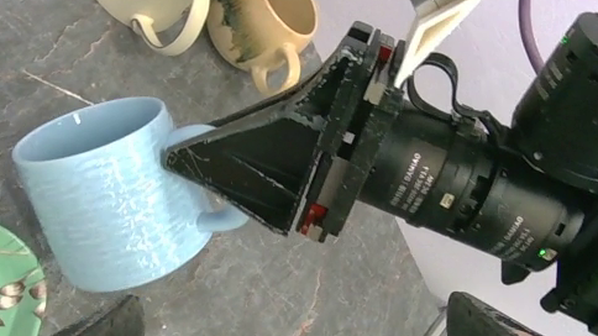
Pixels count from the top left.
[request] If the blue mug seen at (129, 220) must end up exactly halfway across the photo, which way does it travel, left or right?
[reply] Right
[request] From the wrist camera's view, if the gripper slides left, is it moving toward or away from the blue mug seen at (129, 220)?
[reply] Toward
